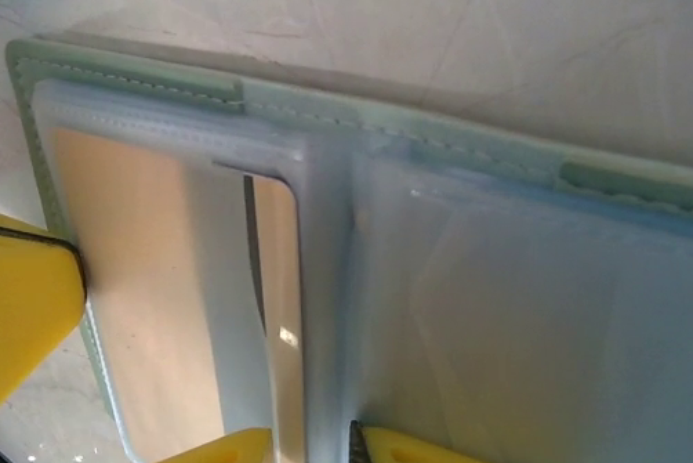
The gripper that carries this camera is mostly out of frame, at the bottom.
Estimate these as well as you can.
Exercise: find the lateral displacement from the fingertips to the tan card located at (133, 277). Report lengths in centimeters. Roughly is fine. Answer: left: 3 cm
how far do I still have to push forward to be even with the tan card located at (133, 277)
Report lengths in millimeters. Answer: 21 mm
